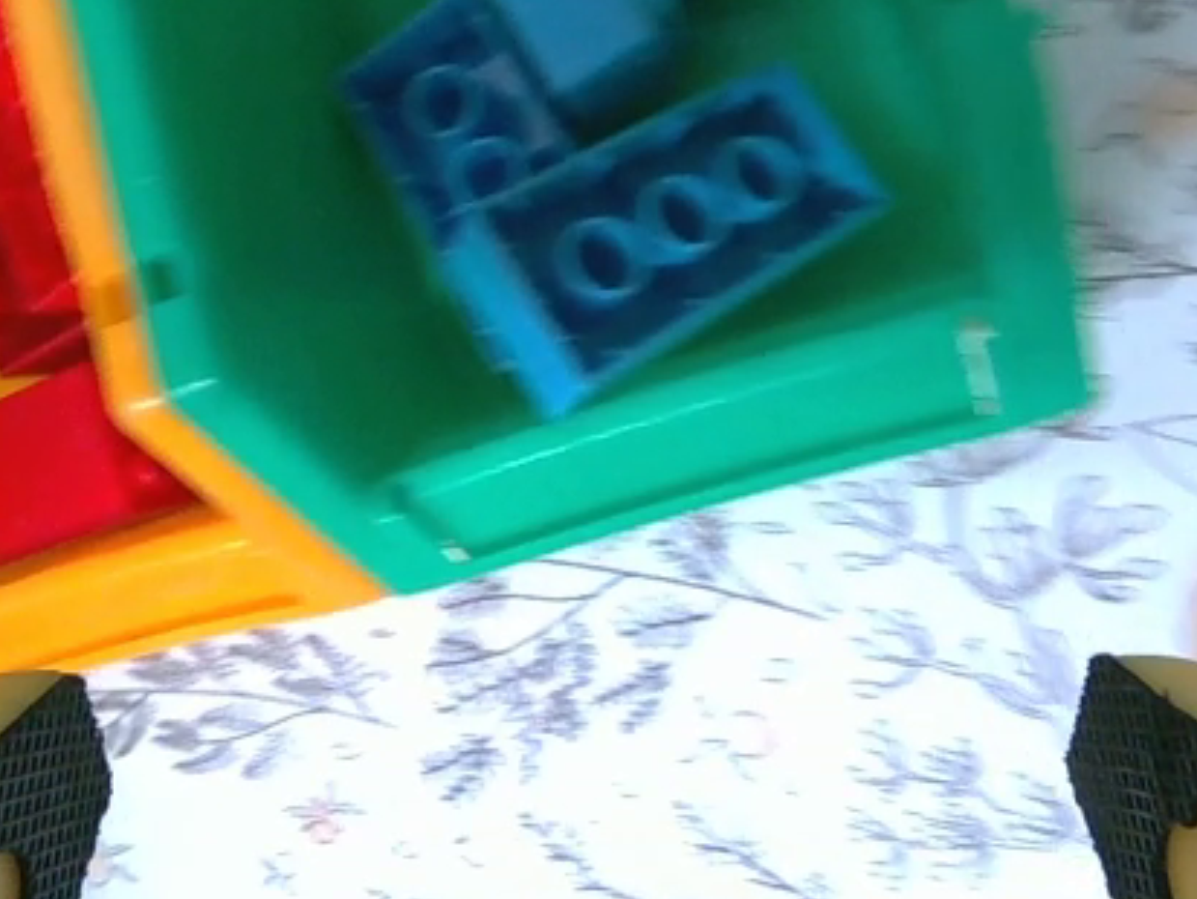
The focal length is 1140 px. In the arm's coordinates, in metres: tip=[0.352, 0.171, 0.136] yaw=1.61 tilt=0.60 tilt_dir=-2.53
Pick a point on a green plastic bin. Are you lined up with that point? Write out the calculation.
Green plastic bin: at (508, 488)
Where the gripper would land, going straight down: (813, 513)
Error right in the image ≈ -0.041 m
Error up in the image ≈ 0.009 m
Image right, in the arm's axes = (cos(yaw), sin(yaw)) = (cos(1.61), sin(1.61)) = (-0.039, 0.999)
Image up, in the arm's axes = (-sin(yaw), cos(yaw)) = (-0.999, -0.039)
Move = error right × image right + error up × image up = -0.041 × (-0.039, 0.999) + 0.009 × (-0.999, -0.039) = (-0.007, -0.041) m
New position = tip + move = (0.352, 0.171) + (-0.007, -0.041) = (0.345, 0.130) m
Distance to move = √((-0.007)² + (-0.041)²) = 0.042 m
Lined up (within 0.02 m)? 0.042 ≥ 0.02, so no
